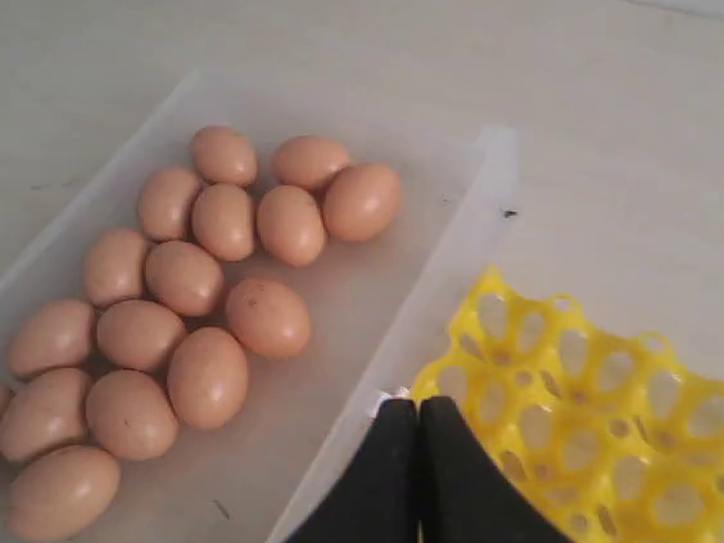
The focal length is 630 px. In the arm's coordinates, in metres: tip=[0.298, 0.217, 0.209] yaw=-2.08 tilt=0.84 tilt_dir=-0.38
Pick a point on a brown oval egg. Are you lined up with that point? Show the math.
Brown oval egg: pixel (209, 365)
Going straight down, the gripper lands at: (466, 541)
Offset right in the picture ≈ -0.134 m
Offset up in the picture ≈ 0.086 m
Picture right, in the arm's axes = (cos(yaw), sin(yaw)) = (cos(-2.08), sin(-2.08)) = (-0.487, -0.873)
Picture up, in the arm's axes = (-sin(yaw), cos(yaw)) = (0.873, -0.487)
Move = offset right × picture right + offset up × picture up = -0.134 × (-0.487, -0.873) + 0.086 × (0.873, -0.487) = (0.140, 0.075) m
New position = tip + move = (0.298, 0.217) + (0.140, 0.075) = (0.438, 0.292) m
Distance to move = √(0.140² + 0.075²) = 0.159 m
Lined up (within 0.02 m)? 0.159 ≥ 0.02, so no
